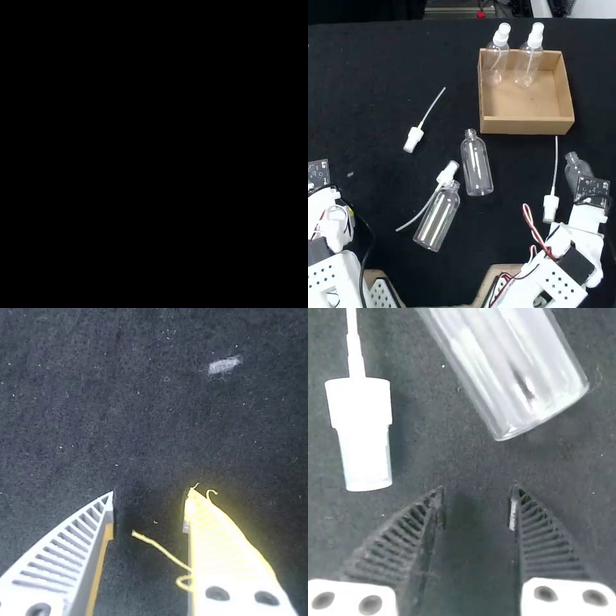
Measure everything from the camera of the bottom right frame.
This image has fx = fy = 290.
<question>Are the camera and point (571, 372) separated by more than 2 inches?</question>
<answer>Yes</answer>
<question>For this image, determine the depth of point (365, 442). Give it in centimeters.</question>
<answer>Close to 10.9 centimeters.</answer>
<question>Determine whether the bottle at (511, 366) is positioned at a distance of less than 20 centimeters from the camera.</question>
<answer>Yes</answer>
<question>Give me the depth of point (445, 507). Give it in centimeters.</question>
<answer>Depth: 13.0 centimeters.</answer>
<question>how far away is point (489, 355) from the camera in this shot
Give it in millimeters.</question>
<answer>That's 129 millimeters.</answer>
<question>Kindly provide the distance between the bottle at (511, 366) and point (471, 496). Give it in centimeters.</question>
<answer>I'd say 6.2 centimeters.</answer>
